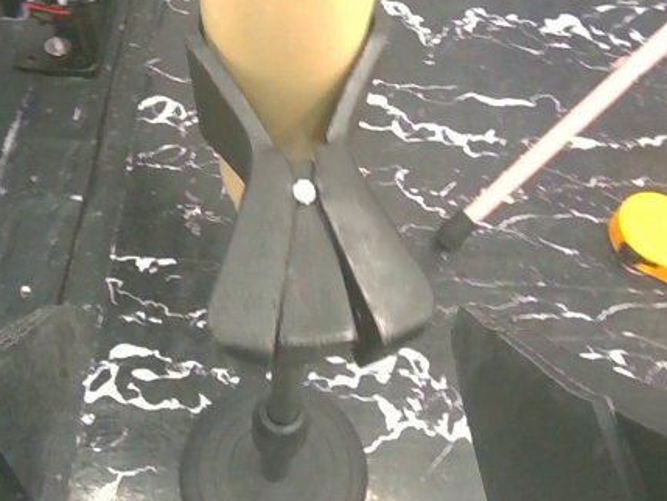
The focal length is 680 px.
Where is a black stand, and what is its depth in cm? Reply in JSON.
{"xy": [322, 290], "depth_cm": 11.8}
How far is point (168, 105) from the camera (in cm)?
53.4
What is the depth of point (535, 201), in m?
0.497
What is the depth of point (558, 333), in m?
0.447
